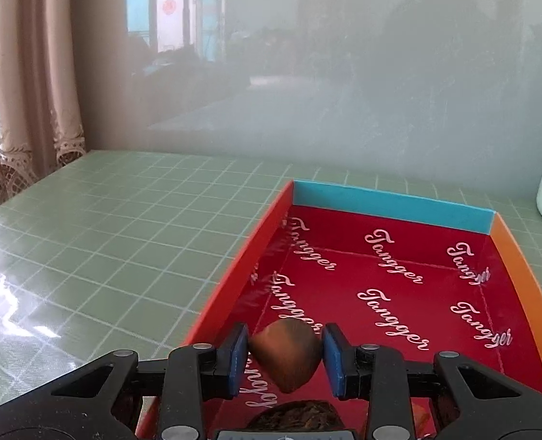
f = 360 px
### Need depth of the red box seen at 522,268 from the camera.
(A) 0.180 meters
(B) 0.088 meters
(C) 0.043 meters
A

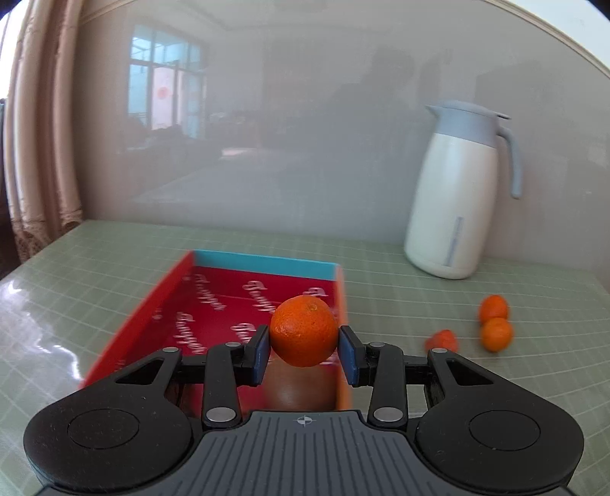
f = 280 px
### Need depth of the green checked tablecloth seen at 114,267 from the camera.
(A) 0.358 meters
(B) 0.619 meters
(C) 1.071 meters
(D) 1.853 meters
A

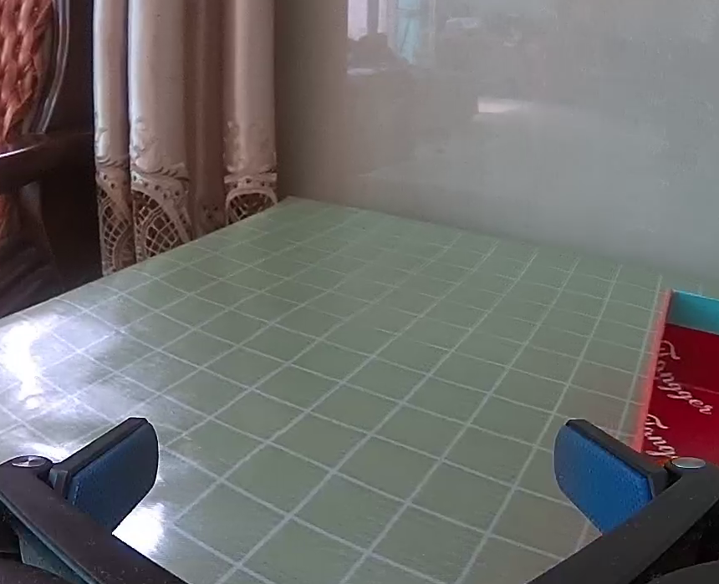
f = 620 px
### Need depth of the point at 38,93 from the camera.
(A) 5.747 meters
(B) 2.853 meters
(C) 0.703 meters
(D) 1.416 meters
C

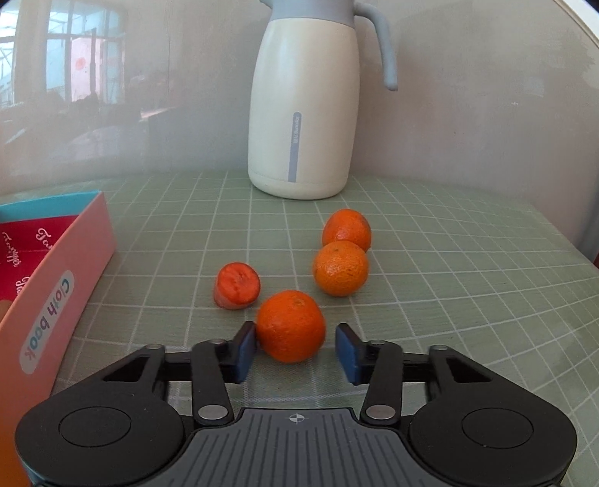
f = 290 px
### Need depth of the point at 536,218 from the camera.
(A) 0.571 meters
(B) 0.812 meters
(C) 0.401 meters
C

